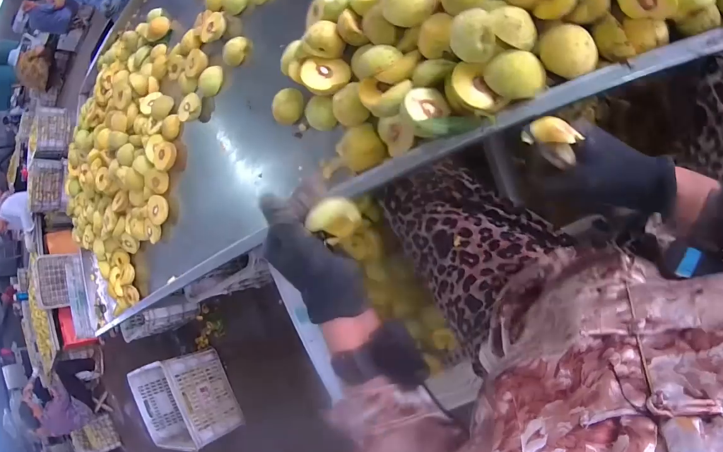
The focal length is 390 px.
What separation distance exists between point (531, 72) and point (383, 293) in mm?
613

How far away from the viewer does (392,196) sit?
54.1 cm

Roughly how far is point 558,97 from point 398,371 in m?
0.32

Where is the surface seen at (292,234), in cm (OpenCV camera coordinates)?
(-6.8, 0.8, 37.4)

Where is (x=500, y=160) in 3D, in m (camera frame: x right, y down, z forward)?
(0.210, -0.101, 0.560)

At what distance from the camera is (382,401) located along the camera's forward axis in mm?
349

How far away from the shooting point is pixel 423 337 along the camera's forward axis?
34.59 inches

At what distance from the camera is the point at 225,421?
122.7cm

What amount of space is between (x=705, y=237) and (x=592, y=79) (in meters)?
0.20

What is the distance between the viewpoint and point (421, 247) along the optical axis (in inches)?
20.49

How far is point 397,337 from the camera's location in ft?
1.18

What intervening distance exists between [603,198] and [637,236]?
195mm

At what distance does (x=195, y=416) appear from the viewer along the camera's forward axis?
3.773 ft

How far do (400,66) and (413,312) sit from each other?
1.922 feet

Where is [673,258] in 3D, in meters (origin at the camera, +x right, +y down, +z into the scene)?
(0.268, 0.029, 0.257)

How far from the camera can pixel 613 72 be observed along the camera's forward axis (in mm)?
313

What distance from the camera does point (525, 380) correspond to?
7.86 inches
